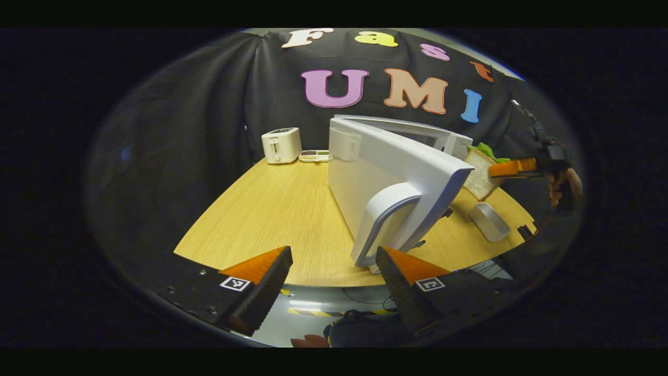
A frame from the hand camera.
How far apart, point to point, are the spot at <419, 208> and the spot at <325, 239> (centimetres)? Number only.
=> 22.8
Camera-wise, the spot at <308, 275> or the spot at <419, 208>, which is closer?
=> spot at <419, 208>
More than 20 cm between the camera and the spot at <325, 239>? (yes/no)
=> Yes
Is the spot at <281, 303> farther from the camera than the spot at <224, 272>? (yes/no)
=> Yes
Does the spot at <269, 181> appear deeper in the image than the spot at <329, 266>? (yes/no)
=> Yes
